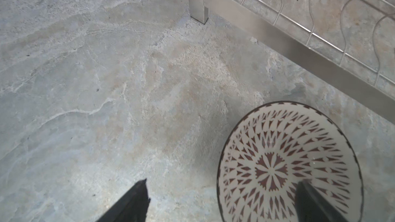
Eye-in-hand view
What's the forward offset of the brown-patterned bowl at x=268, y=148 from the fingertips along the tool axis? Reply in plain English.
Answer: The axial distance from the jaws to the brown-patterned bowl at x=268, y=148 is 7.9 cm.
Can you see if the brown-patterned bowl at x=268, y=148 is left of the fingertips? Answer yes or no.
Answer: no
